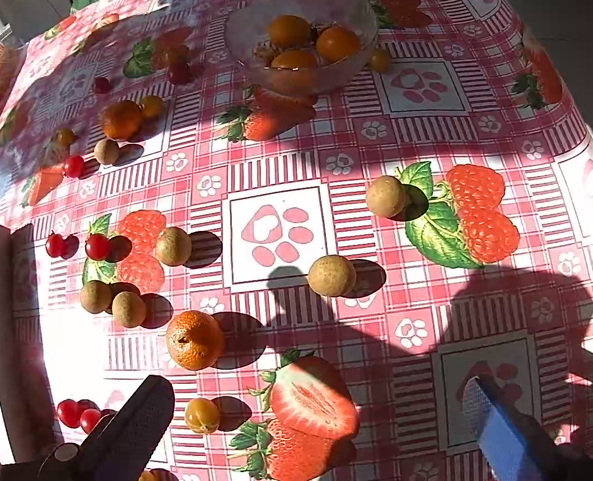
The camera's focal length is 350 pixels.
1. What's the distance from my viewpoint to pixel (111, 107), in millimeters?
263 mm or so.
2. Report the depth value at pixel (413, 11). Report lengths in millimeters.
That's 292 mm.
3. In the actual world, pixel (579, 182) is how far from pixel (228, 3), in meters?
0.405 m or so.
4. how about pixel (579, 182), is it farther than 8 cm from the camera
yep
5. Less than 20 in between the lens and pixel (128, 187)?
yep
